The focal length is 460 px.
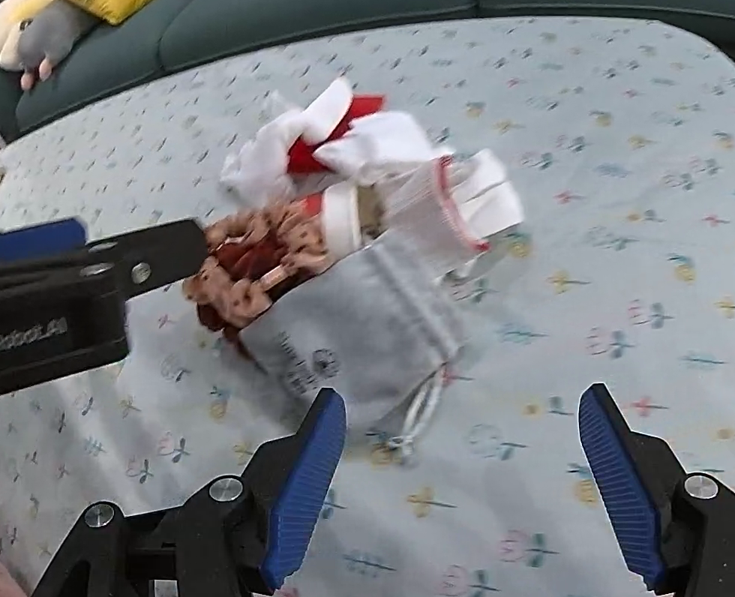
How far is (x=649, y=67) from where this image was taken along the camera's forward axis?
0.31 meters

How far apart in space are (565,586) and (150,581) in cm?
16.5

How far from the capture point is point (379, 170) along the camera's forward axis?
0.24 m

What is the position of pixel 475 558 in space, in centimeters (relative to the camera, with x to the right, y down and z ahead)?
(4.2, 11.4, 17.6)

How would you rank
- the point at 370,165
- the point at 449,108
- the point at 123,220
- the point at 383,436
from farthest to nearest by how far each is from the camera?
the point at 123,220, the point at 449,108, the point at 370,165, the point at 383,436

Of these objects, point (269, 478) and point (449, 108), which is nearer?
point (269, 478)

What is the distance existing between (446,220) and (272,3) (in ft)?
2.65

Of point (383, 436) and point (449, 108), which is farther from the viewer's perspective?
point (449, 108)

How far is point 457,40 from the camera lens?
393mm

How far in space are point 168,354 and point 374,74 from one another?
0.29 m

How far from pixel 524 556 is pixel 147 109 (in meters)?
0.58

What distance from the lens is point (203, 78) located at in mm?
489

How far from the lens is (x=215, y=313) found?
24.5 centimetres

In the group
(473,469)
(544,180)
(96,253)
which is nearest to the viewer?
(96,253)

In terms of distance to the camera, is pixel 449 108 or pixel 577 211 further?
pixel 449 108

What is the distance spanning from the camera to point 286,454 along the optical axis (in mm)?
99

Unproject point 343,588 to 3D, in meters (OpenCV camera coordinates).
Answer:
(-0.017, 0.132, 0.184)

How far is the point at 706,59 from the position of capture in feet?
0.99

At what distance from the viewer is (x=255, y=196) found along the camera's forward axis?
321 mm

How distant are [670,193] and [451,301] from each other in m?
0.16

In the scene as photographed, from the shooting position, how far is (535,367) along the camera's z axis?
0.703 ft

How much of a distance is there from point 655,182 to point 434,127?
0.538 ft

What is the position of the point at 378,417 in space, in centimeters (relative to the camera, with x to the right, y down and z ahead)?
(0.4, 5.6, 21.8)
